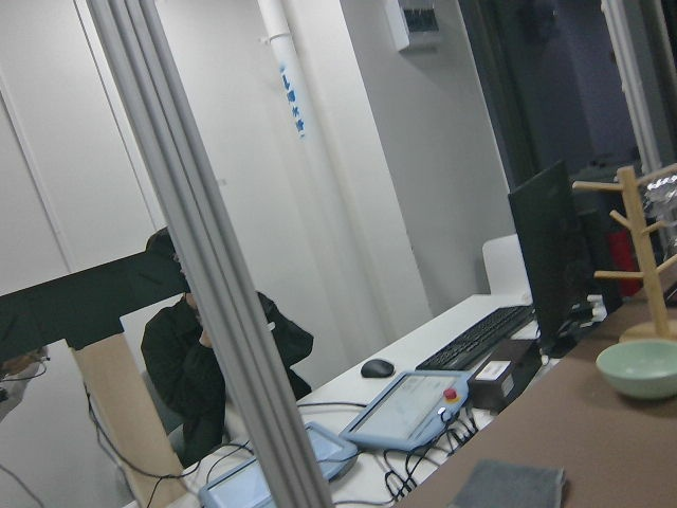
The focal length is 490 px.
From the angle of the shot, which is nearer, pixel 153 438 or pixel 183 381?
pixel 153 438

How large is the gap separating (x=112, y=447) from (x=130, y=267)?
0.385 meters

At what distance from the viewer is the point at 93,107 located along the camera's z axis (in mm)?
2290

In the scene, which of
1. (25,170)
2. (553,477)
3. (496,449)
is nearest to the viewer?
(553,477)

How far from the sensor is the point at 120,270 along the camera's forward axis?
41.44 inches

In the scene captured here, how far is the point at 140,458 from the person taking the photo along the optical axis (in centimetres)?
104.4

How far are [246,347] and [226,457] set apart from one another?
30.33 inches

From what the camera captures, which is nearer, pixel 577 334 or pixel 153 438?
pixel 153 438

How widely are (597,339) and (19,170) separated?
2258 mm

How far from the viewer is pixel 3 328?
92.2 cm

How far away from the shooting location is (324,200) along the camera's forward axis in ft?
8.812

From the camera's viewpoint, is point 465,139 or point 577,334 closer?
point 577,334

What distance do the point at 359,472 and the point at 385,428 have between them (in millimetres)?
118

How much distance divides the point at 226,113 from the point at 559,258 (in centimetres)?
203.2

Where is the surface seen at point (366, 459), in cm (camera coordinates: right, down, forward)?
(5.6, 41.5, 100.6)

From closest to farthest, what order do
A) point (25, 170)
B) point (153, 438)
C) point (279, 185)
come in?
point (153, 438) → point (25, 170) → point (279, 185)

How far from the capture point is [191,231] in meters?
0.528

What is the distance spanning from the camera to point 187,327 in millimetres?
1497

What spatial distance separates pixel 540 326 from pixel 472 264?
1.841 metres

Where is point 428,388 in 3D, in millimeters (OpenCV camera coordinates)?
(214, 314, 1172)

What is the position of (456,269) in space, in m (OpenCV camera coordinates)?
(0.645, 0.069, 2.703)

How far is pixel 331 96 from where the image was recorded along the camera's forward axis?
256.6 centimetres

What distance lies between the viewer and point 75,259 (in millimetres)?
2201
